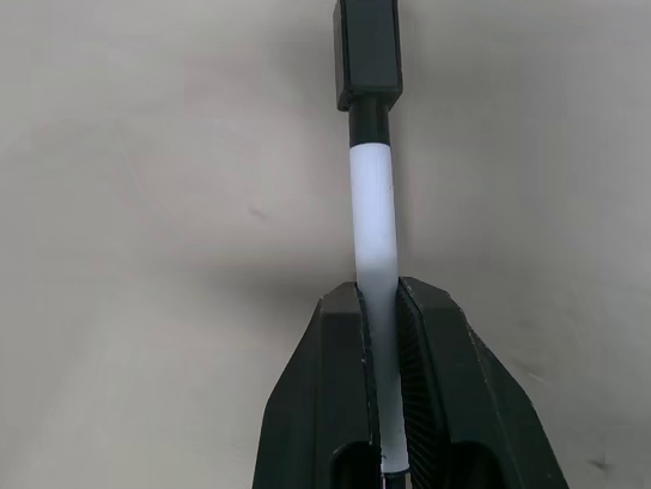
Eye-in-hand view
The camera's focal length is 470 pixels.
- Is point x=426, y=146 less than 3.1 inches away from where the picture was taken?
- No.
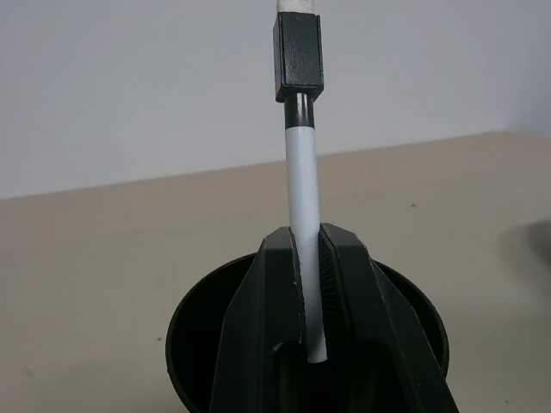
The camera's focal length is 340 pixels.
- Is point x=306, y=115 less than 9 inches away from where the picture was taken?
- Yes.
